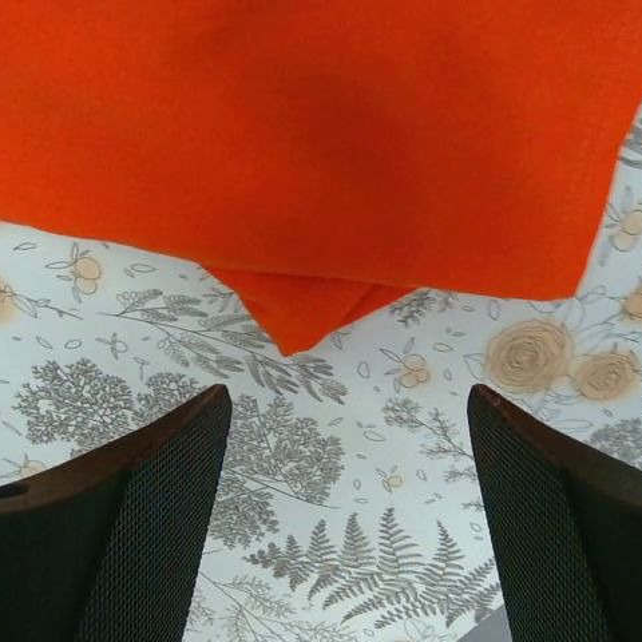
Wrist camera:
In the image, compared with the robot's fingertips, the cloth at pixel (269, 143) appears higher.
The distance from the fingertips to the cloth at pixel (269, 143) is 0.093 metres.
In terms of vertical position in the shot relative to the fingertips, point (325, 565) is further down.
